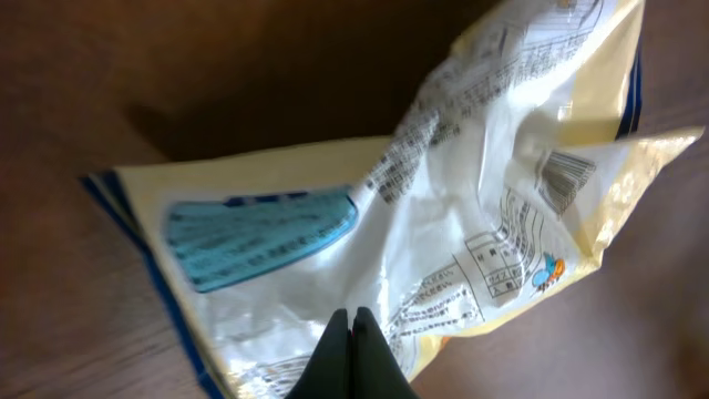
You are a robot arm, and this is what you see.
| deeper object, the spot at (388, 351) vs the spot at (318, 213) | the spot at (318, 213) |
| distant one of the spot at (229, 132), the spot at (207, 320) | the spot at (229, 132) |
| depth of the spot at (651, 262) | 0.228 metres |
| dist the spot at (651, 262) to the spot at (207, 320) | 0.263 metres |
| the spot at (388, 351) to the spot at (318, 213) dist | 0.053 metres |
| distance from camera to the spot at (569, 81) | 0.120 metres |
